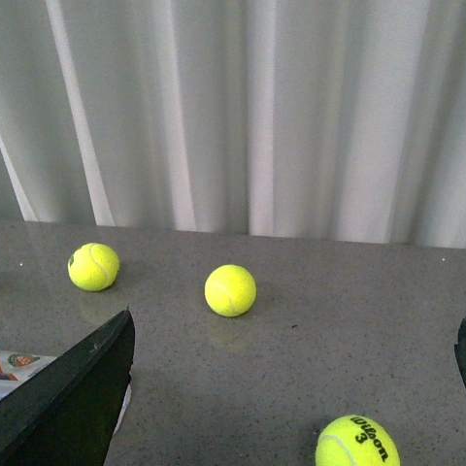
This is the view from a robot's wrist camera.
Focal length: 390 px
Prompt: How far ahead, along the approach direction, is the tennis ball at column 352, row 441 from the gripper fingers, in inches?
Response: That'd be 4.4 inches.

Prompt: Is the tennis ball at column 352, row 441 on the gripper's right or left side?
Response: right

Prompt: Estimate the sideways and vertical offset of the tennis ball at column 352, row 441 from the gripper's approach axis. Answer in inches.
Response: You'd move 2.7 inches to the right and 9.0 inches down.

